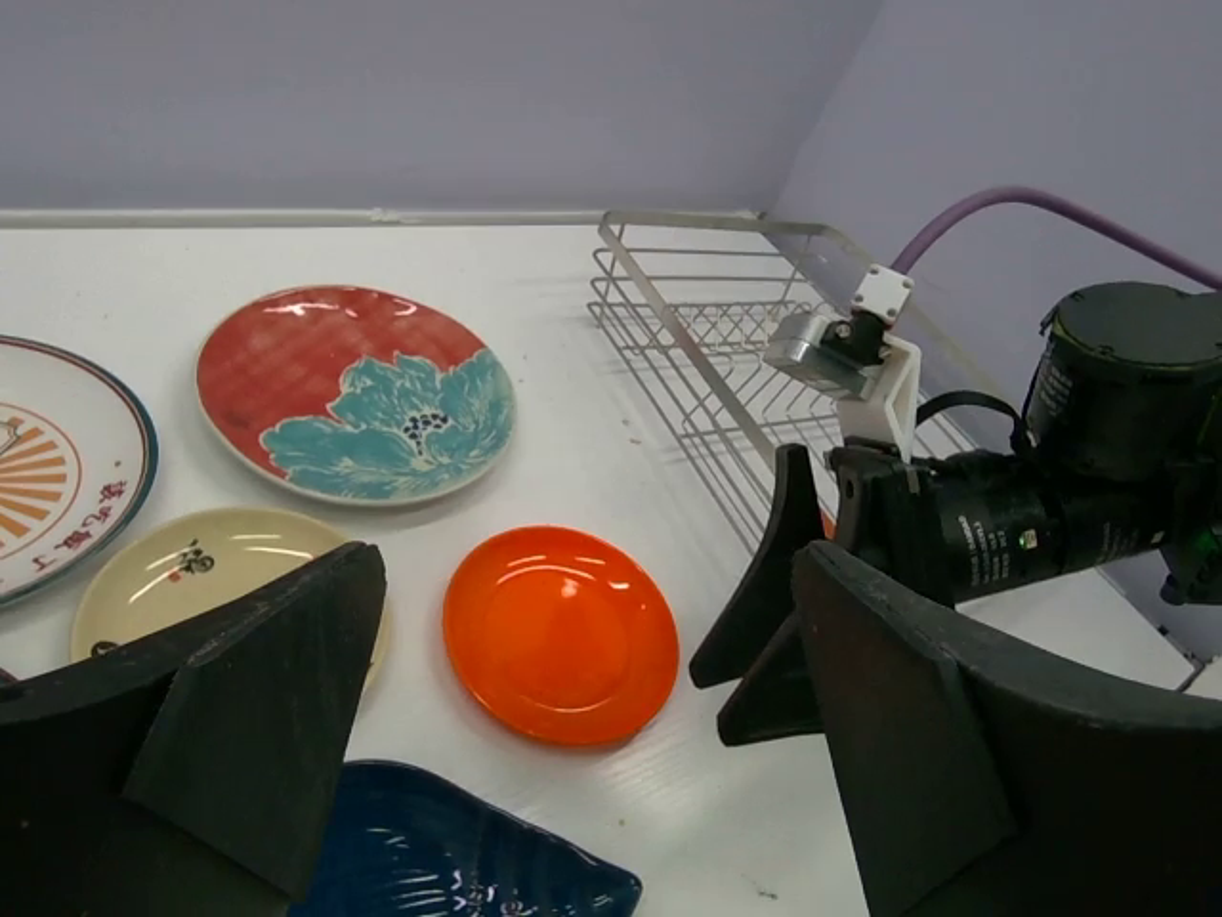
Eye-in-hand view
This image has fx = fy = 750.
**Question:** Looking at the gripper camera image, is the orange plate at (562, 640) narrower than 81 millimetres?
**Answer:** nope

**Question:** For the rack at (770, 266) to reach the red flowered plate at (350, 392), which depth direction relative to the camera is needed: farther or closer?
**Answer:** closer

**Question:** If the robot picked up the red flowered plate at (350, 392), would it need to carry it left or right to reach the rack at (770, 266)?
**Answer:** right

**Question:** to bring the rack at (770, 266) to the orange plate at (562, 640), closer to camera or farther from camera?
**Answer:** closer

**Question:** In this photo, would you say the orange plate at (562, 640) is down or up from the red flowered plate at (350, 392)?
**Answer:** down

